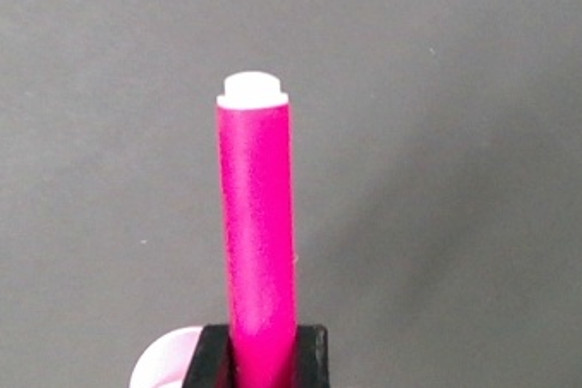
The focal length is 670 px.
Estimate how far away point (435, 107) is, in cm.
44.2
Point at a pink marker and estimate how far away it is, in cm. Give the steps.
Pixel: (258, 237)
Opposite edges: (229, 311), (296, 308)
Apparent span = √((296 − 229)² + (311 − 308)²) = 67 px
True span ≈ 1.4 cm
Distance from the camera = focal length × true span / apparent span = 670 × 1.4 / 67 = 14.0 cm
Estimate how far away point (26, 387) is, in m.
0.413
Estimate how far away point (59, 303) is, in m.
0.413
